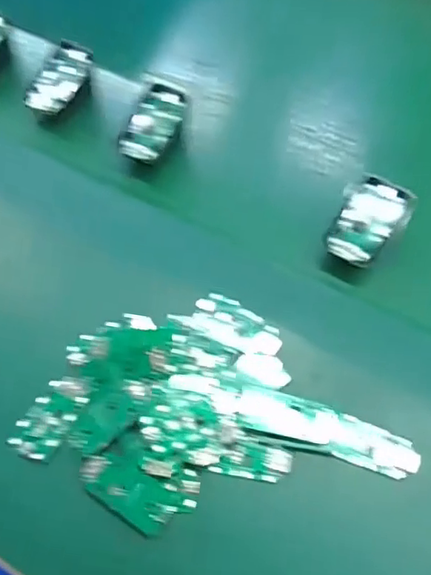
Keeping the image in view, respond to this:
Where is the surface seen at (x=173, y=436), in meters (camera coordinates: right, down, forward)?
(-0.029, 0.103, 0.382)

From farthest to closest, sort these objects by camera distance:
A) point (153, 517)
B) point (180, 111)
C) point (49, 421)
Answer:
point (180, 111), point (49, 421), point (153, 517)

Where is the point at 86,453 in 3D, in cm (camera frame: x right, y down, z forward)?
(-9.0, 11.6, 38.3)

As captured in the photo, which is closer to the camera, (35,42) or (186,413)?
(186,413)

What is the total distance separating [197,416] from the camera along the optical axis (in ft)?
1.274

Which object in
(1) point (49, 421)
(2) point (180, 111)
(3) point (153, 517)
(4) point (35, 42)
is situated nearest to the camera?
(3) point (153, 517)

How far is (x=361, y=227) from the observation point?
470 mm

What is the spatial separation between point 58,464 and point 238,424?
0.430 feet

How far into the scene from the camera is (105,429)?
1.277 ft

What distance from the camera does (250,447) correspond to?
15.20 inches

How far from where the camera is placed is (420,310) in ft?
3.072

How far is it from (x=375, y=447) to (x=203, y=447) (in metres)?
0.117

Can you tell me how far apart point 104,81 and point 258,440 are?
0.382 metres

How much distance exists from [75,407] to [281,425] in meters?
0.148

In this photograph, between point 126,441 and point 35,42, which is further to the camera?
point 35,42

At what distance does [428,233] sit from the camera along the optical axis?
914mm

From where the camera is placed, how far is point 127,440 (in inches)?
15.13

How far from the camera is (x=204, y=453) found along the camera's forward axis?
0.382 metres

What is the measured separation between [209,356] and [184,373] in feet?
0.076

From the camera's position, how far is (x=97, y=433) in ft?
1.278

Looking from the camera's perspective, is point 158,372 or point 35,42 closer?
point 158,372

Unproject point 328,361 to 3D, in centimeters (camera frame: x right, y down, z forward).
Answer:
(8.5, 5.7, 43.4)
